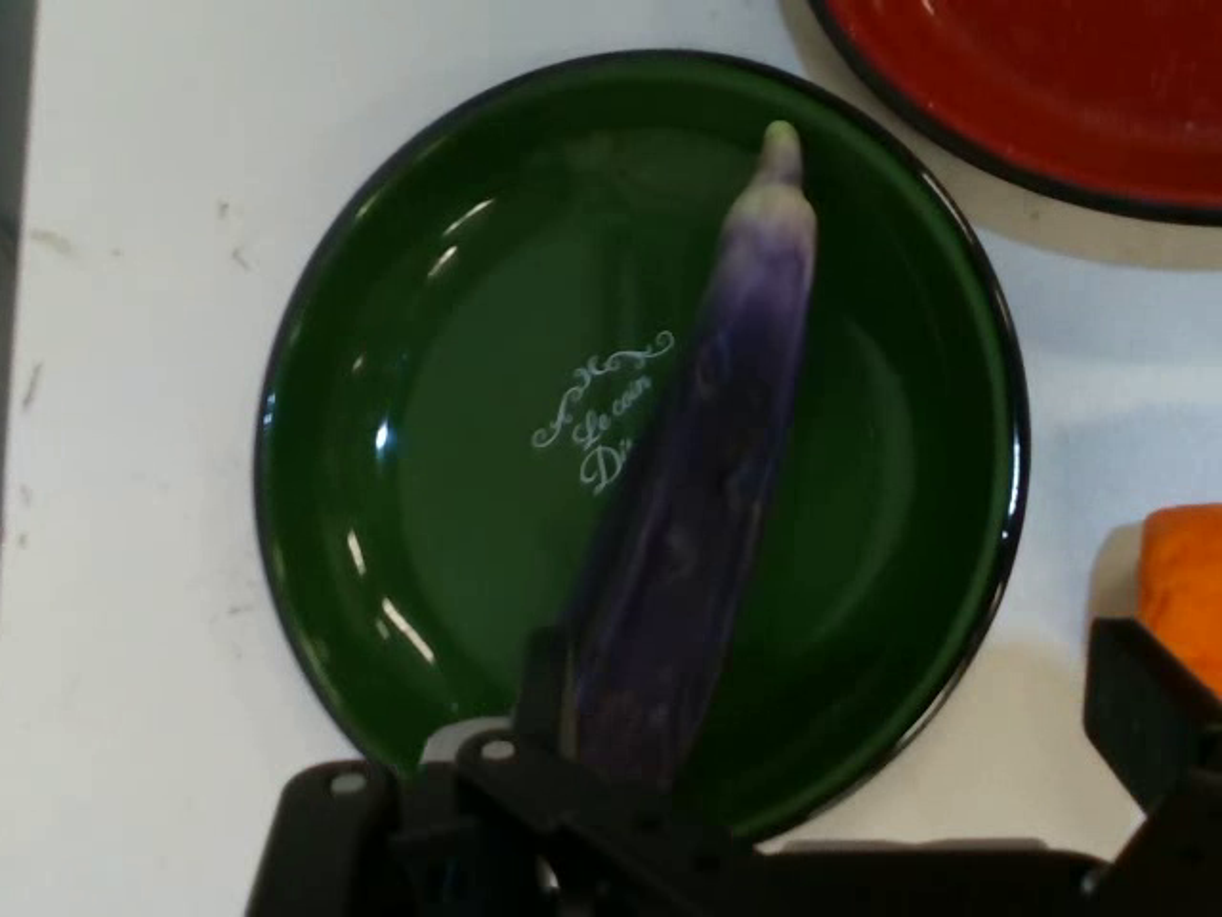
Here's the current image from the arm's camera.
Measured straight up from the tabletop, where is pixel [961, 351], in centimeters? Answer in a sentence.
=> Relative to the tabletop, the height of pixel [961, 351] is 2.3 centimeters.
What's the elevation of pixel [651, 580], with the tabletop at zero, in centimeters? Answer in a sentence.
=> Measured up from the tabletop, pixel [651, 580] is at 4.8 centimeters.
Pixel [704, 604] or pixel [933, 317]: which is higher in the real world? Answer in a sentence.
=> Of pixel [704, 604] and pixel [933, 317], pixel [704, 604] is higher.
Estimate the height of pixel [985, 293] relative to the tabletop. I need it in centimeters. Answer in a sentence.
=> Pixel [985, 293] is 3.2 centimeters above the tabletop.
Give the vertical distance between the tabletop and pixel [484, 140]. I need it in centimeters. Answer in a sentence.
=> Relative to the tabletop, the height of pixel [484, 140] is 2.4 centimeters.
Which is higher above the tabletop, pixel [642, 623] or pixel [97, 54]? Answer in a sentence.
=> Of pixel [642, 623] and pixel [97, 54], pixel [642, 623] is higher.
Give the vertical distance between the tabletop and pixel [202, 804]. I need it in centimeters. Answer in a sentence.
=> Pixel [202, 804] is 0.0 centimeters above the tabletop.
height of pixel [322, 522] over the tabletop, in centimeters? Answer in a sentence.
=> Pixel [322, 522] is 1.7 centimeters above the tabletop.
